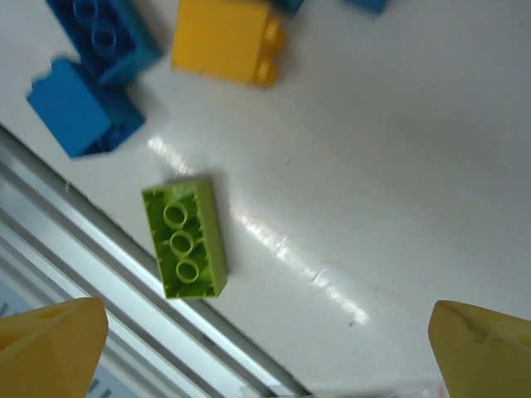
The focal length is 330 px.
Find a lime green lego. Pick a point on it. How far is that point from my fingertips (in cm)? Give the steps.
Where the fingertips would meet: pixel (268, 315), depth: about 9.4 cm
Lime green lego: pixel (181, 211), depth: about 17.8 cm
Ahead = object depth - fingertip depth = 17.8 - 9.4 = 8.4 cm
Right of the fingertips: about -4.6 cm
Down from the fingertips: about -2.7 cm
Total distance = sqrt(ahead^2 + right^2 + down^2) = sqrt(8.4^2 + (-4.6)^2 + (-2.7)^2) = 10.0 cm
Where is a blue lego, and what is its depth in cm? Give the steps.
Pixel: (91, 118)
Opposite edges: (50, 130), (106, 88)
Size in pixels = sqrt((106 - 50)^2 + (130 - 88)^2) = 70 px
Real size: about 3.5 cm
Depth = focal length * real size / size in pixels = 330 * 3.5 / 70 = 16.5 cm
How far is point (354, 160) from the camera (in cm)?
16.8
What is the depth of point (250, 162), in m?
0.179
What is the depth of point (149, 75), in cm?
17.8
